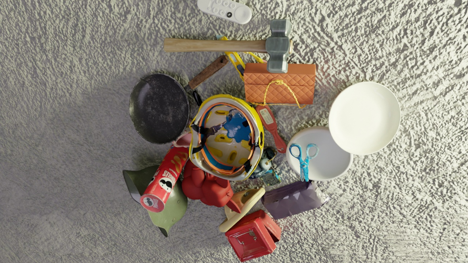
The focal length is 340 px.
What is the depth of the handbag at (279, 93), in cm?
85.1
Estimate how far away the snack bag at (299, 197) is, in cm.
106.5
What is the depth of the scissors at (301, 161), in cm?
92.1
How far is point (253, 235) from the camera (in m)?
1.125
